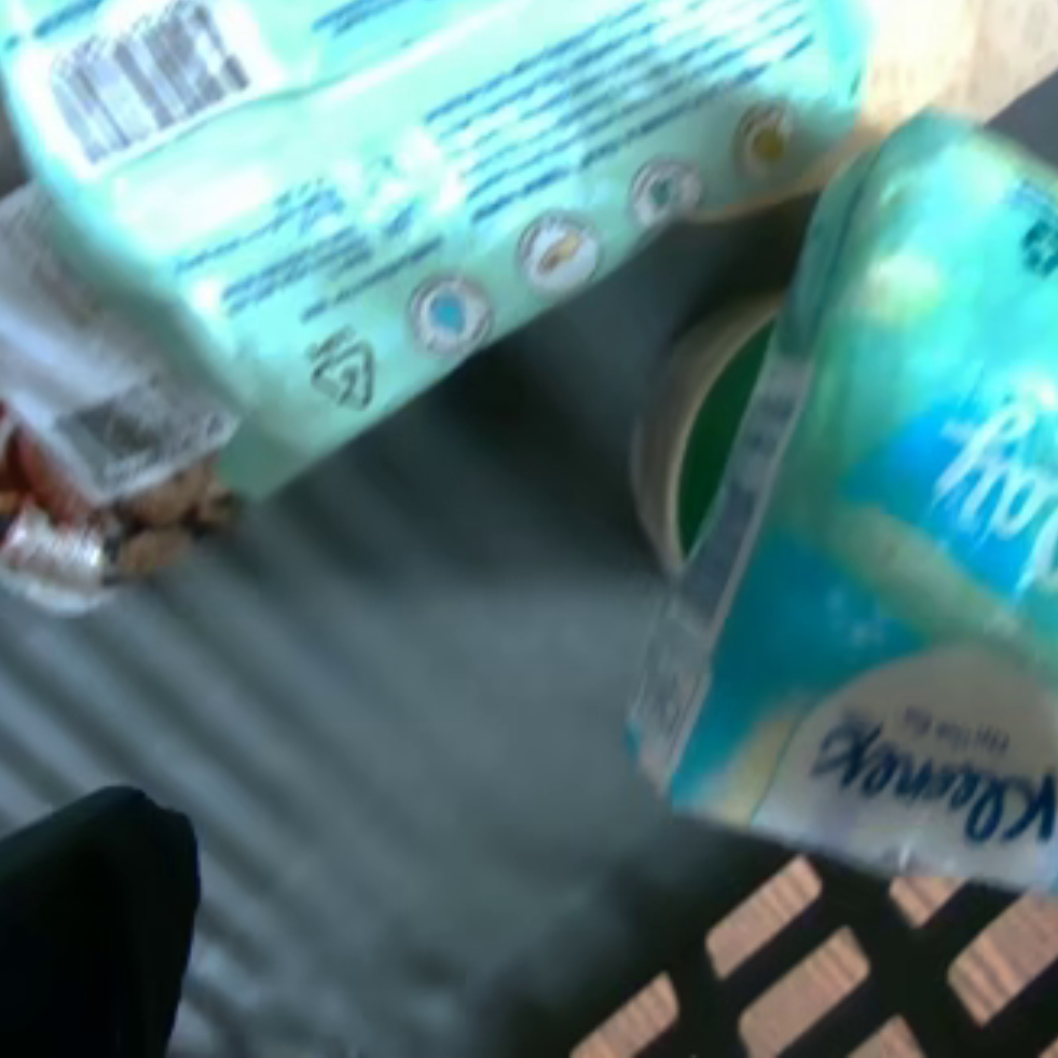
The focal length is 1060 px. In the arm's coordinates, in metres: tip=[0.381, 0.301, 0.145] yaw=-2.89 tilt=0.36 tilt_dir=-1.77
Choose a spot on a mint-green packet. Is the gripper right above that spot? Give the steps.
Mint-green packet: pixel (991, 477)
Where the gripper would land: (641, 774)
Gap right in the image ≈ 0.034 m
Gap up in the image ≈ 0.033 m
Image right, in the arm's axes = (cos(yaw), sin(yaw)) = (cos(-2.89), sin(-2.89)) = (-0.969, -0.249)
Image up, in the arm's axes = (-sin(yaw), cos(yaw)) = (0.249, -0.969)
Move = gap right × image right + gap up × image up = 0.034 × (-0.969, -0.249) + 0.033 × (0.249, -0.969) = (-0.025, -0.040) m
Target = tip + move = (0.381, 0.301) + (-0.025, -0.040) = (0.356, 0.261) m
Distance to move = √((-0.025)² + (-0.040)²) = 0.047 m
Lined up (within 0.02 m)? 0.047 ≥ 0.02, so no
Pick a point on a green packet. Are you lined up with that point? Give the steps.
Green packet: pixel (373, 101)
Where the gripper would land: (641, 774)
Gap right in the image ≈ -0.031 m
Gap up in the image ≈ 0.078 m
Image right, in the arm's axes = (cos(yaw), sin(yaw)) = (cos(-2.89), sin(-2.89)) = (-0.969, -0.249)
Image up, in the arm's axes = (-sin(yaw), cos(yaw)) = (0.249, -0.969)
Move = gap right × image right + gap up × image up = -0.031 × (-0.969, -0.249) + 0.078 × (0.249, -0.969) = (0.049, -0.068) m
Target = tip + move = (0.381, 0.301) + (0.049, -0.068) = (0.430, 0.233) m
Distance to move = √(0.049² + (-0.068)²) = 0.084 m
Lined up (within 0.02 m)? 0.084 ≥ 0.02, so no
